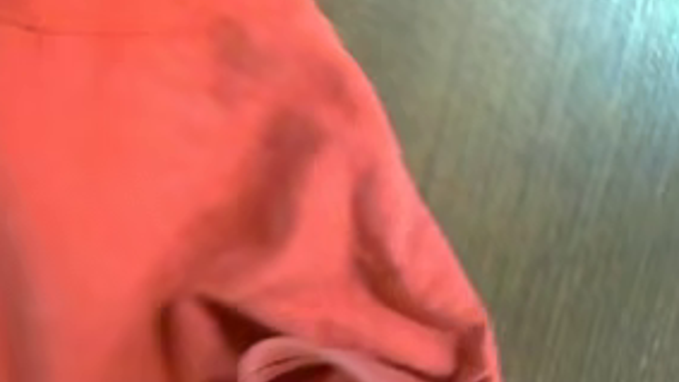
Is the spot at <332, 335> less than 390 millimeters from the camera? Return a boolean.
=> True
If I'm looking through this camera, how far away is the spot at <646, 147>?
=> Roughly 220 millimeters.
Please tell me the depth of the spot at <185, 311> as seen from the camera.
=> Roughly 200 millimeters.
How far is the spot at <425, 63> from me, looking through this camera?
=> Roughly 221 millimeters.
